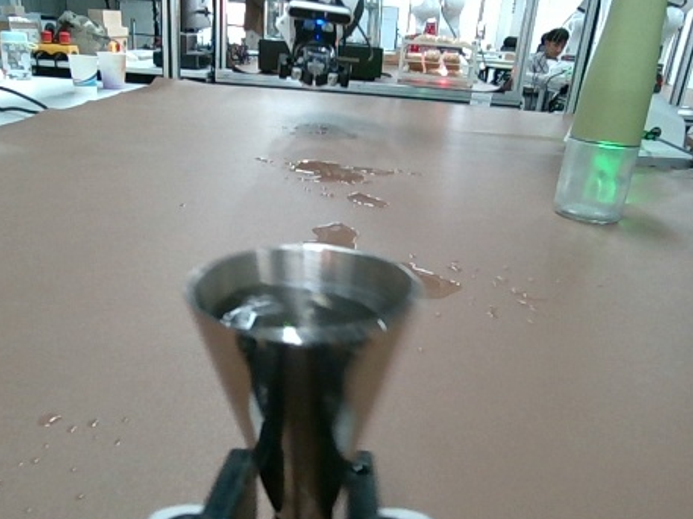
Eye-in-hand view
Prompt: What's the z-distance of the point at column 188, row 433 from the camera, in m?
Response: About 0.254 m from the camera.

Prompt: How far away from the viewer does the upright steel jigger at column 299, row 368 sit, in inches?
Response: The depth is 4.0 in.

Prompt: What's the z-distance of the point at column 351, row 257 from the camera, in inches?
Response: It's about 5.3 in away.

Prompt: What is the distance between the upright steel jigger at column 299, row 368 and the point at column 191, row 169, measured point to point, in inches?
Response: That's roughly 25.8 in.

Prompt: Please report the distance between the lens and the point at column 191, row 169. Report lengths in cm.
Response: 71.9 cm or so.

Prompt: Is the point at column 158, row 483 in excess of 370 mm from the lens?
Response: no

